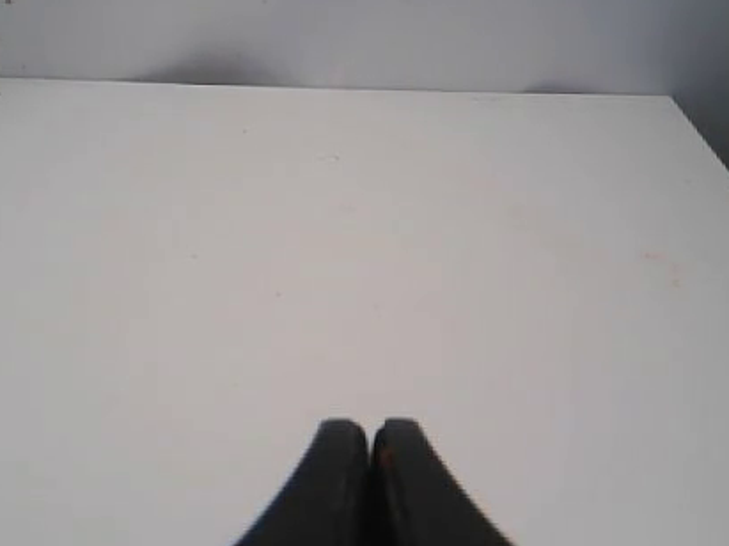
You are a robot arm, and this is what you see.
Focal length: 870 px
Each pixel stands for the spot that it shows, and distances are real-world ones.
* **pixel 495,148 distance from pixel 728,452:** 0.320 m
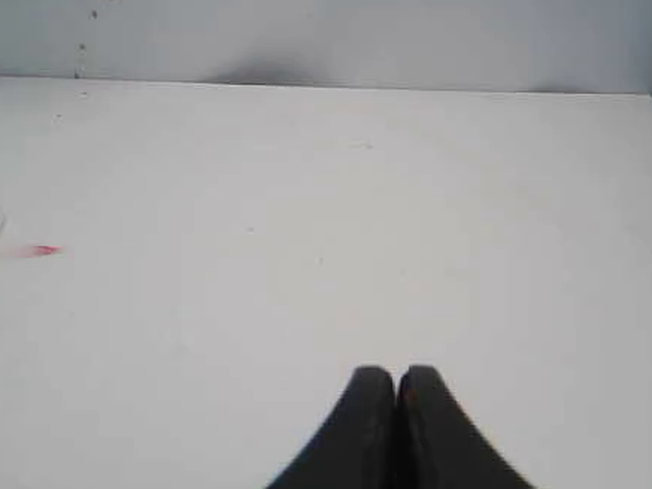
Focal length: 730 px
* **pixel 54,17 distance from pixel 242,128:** 0.216 m
